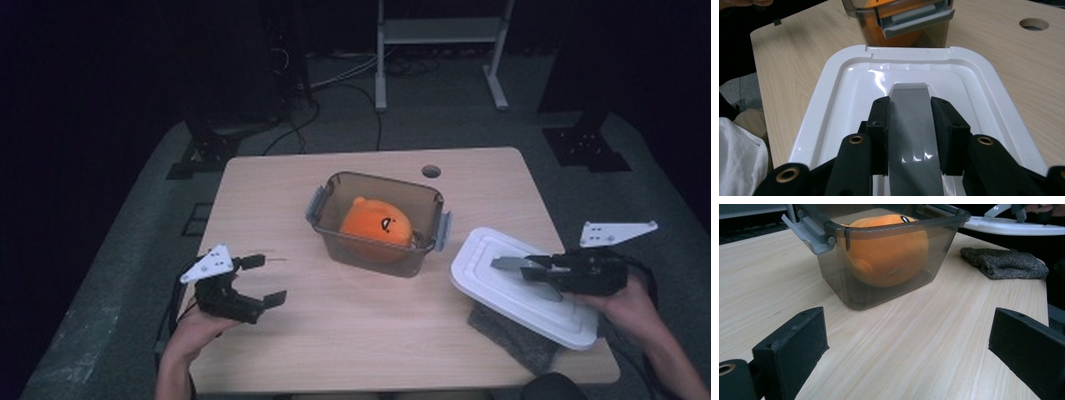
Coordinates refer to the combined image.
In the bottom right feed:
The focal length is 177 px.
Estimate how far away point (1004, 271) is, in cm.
39.5
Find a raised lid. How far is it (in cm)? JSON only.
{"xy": [1013, 226], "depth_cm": 31.3}
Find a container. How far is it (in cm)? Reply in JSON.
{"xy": [837, 265], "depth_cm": 22.3}
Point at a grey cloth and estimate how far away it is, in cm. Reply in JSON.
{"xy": [1005, 263], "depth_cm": 39.9}
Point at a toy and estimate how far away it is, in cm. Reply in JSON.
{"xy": [890, 249], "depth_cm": 22.2}
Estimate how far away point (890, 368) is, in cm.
20.4
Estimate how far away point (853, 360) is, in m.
0.21
